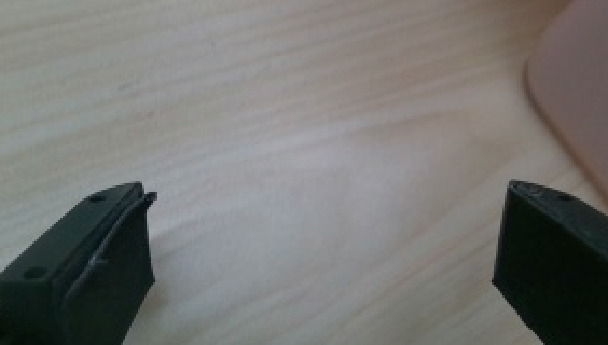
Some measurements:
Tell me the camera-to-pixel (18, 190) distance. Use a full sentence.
The distance between the lens and pixel (18, 190) is 11.4 centimeters.
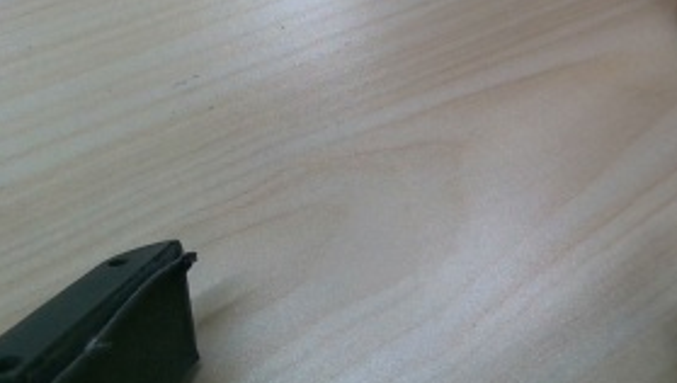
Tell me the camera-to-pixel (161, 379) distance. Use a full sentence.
The distance between the lens and pixel (161, 379) is 7.8 centimeters.
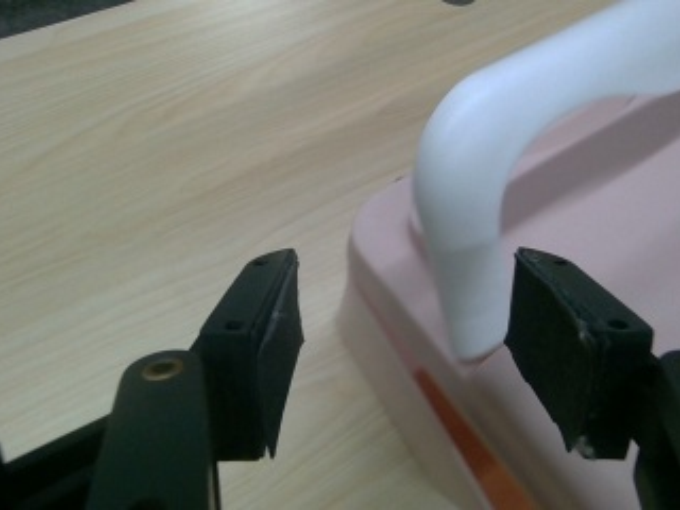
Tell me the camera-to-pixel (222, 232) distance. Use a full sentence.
The distance between the lens and pixel (222, 232) is 33.0 centimeters.
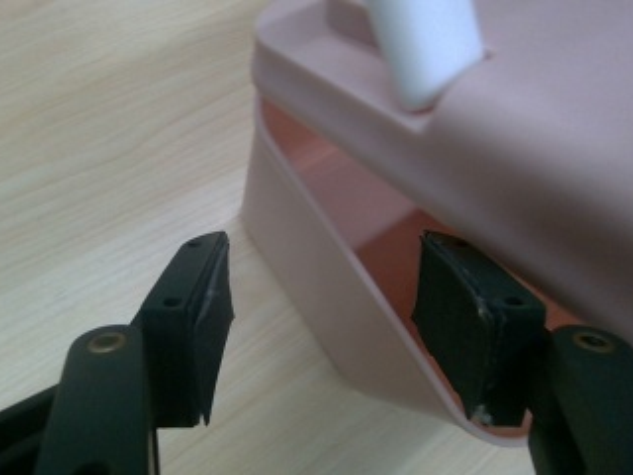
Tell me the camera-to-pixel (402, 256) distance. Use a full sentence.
The distance between the lens and pixel (402, 256) is 29.0 centimeters.
